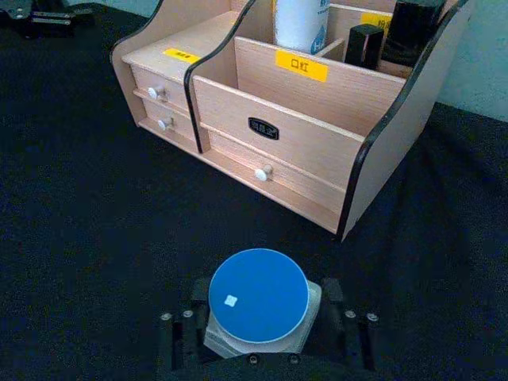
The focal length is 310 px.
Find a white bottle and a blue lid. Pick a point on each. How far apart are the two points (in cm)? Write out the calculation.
White bottle: at (300, 19), depth ≈ 24.6 cm
Blue lid: at (258, 287), depth ≈ 15.3 cm
Gap across the image ≈ 18.7 cm
Depth gap = 24.6 − 15.3 = 9.3 cm
Distance = √(gap across the image² + depth gap²) = √(18.7² + 9.3²) = 20.9 cm
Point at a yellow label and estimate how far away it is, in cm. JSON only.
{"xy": [304, 67], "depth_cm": 25.5}
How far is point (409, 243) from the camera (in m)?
0.242
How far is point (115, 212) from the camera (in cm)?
28.5
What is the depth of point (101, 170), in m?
0.326
